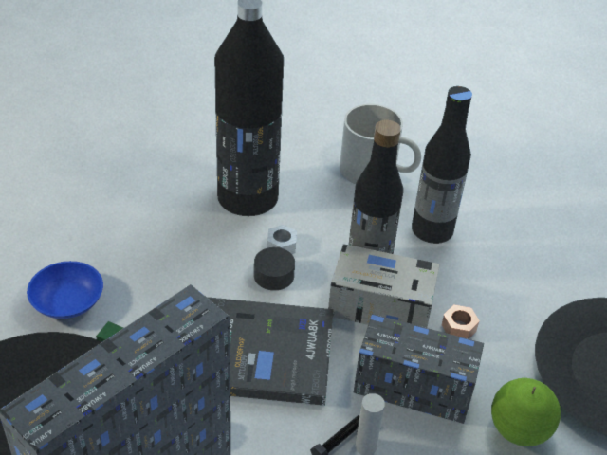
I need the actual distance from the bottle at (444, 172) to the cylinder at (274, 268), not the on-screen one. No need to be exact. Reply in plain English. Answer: ~25 centimetres
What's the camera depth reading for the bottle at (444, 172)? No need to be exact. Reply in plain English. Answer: That's 117 centimetres.
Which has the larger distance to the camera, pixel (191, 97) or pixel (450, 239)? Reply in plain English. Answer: Pixel (191, 97) is deeper.
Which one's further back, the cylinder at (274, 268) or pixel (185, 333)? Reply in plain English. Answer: I'd go with the cylinder at (274, 268).
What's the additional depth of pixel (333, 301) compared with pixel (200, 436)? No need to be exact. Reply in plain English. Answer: 26 centimetres, approximately.
